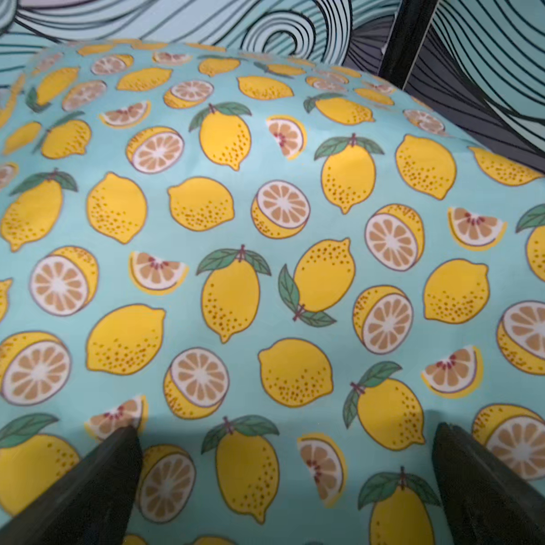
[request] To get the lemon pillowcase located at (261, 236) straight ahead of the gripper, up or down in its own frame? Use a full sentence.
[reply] In the gripper's own frame, the vertical direction toward the lemon pillowcase located at (261, 236) is up.
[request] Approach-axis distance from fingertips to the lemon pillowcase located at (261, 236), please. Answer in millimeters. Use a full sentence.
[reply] Measured along the approach axis, the fingertips are short of the lemon pillowcase located at (261, 236) by 42 millimeters.
